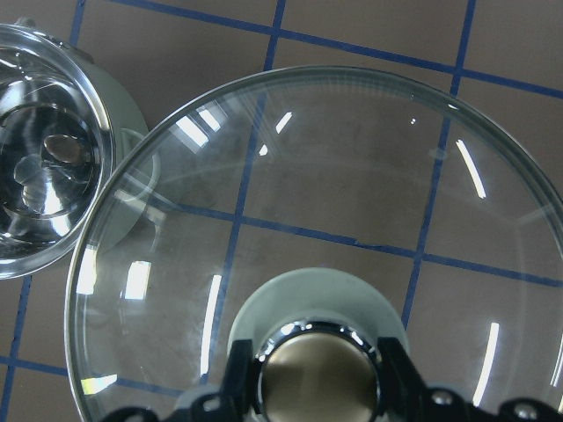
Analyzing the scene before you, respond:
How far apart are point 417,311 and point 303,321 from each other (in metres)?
0.416

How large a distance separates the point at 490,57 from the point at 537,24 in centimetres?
7.4

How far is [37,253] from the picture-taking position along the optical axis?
38.8cm

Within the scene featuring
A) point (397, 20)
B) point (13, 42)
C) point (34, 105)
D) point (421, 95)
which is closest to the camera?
point (421, 95)

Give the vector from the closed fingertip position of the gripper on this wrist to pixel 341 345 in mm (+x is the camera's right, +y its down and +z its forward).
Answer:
(7, -14, -24)

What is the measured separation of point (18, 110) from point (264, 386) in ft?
1.549

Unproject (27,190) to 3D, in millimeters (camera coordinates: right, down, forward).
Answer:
(-296, -21, 463)

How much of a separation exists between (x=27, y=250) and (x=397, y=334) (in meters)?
0.409

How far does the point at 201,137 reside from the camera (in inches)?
8.66

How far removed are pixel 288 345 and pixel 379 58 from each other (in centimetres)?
45.2

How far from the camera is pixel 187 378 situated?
243 mm

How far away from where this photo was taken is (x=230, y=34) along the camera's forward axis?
503 mm

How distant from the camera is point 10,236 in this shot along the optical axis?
45.2 centimetres

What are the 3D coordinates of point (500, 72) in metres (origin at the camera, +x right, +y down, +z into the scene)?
(0.269, -0.171, 0.509)

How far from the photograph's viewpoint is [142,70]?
50.3cm

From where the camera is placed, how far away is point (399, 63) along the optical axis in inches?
19.98

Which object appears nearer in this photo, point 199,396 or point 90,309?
point 199,396

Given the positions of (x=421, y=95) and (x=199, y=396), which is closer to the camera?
(x=199, y=396)

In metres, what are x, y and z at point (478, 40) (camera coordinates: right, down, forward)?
(0.240, -0.210, 0.508)

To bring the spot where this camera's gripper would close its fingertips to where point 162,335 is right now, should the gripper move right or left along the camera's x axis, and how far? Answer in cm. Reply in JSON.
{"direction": "left", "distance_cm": 8.5}

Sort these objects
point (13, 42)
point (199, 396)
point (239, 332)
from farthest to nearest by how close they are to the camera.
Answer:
point (13, 42) > point (239, 332) > point (199, 396)

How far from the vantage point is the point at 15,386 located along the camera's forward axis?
517mm

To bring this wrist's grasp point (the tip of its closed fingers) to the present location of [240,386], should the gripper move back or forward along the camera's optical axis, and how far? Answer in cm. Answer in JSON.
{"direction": "back", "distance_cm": 3.9}

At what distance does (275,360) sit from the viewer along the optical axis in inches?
5.37

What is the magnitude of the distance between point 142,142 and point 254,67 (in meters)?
0.336

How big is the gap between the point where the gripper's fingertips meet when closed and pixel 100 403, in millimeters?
120

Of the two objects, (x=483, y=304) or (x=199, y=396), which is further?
(x=483, y=304)
